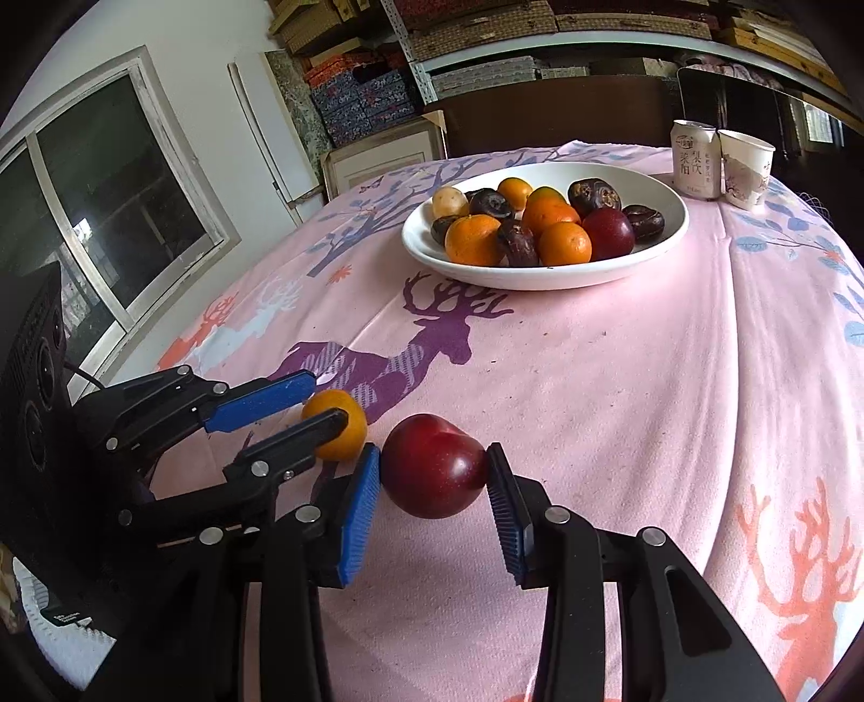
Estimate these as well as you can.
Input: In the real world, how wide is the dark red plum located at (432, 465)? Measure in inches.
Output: 1.5 in
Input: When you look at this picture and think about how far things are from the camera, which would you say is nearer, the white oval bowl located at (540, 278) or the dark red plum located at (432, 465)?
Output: The dark red plum
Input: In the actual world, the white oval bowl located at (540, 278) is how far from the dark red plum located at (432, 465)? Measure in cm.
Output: 12.9 cm
